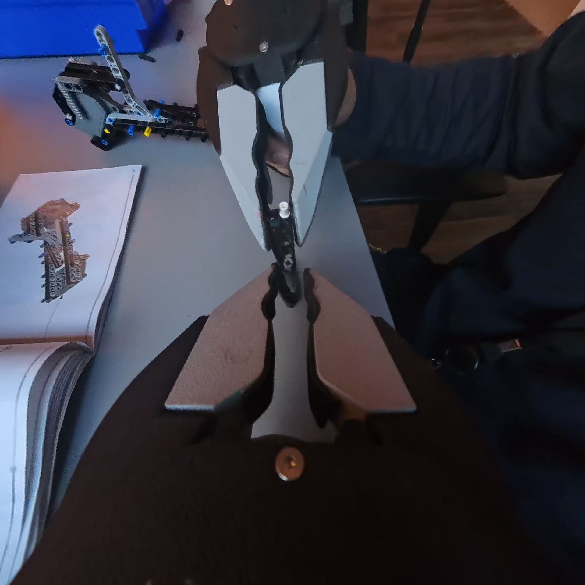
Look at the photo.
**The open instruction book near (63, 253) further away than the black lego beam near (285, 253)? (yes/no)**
yes

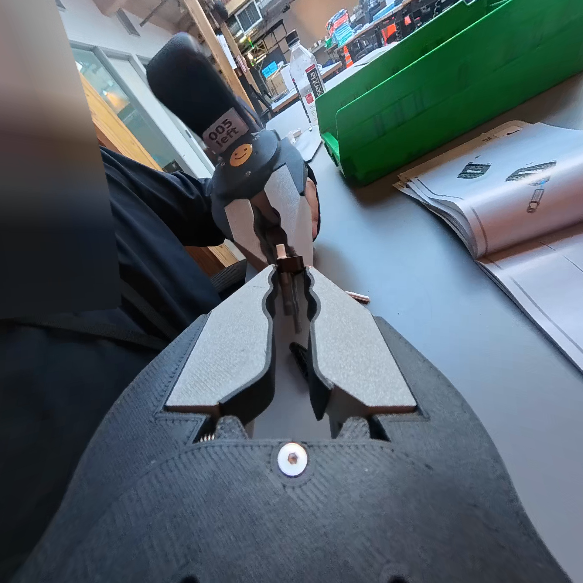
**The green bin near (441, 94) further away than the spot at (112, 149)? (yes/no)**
no

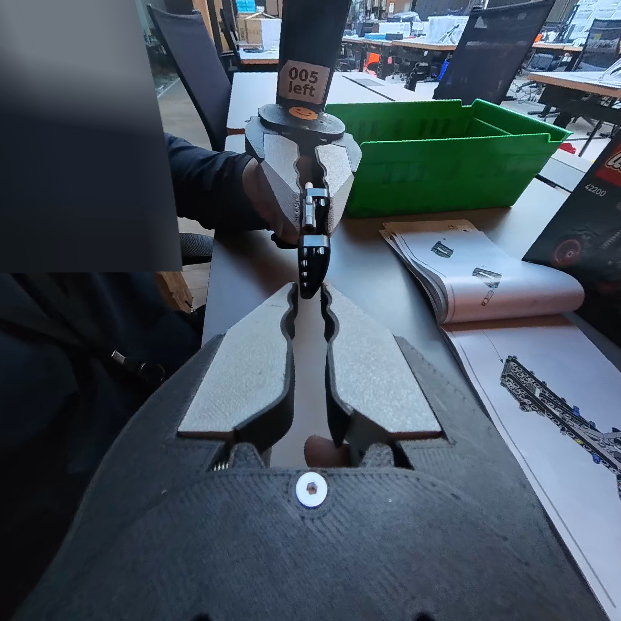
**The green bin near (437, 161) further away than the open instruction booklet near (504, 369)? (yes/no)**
yes

